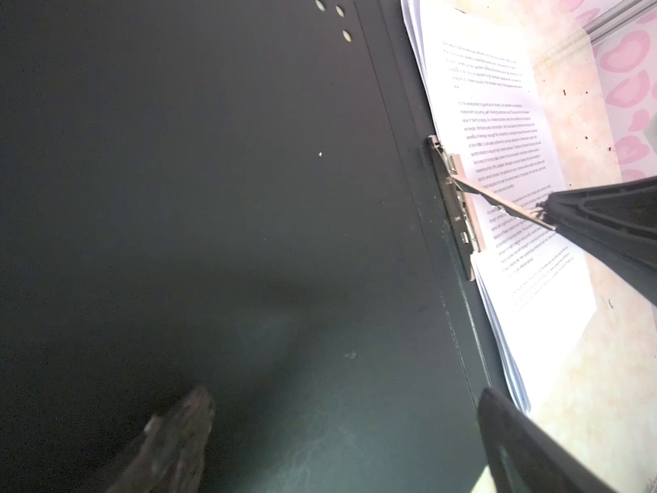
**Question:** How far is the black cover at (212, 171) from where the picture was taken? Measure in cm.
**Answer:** 11.3 centimetres.

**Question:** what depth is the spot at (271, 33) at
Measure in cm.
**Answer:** 13.7 centimetres.

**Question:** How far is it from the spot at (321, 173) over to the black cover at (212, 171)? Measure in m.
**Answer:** 0.051 metres.

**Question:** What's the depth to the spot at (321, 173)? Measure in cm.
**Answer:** 14.0 centimetres.

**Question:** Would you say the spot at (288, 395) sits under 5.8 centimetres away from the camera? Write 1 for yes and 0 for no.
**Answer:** 0

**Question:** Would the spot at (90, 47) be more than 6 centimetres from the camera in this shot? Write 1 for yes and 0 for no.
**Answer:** 1

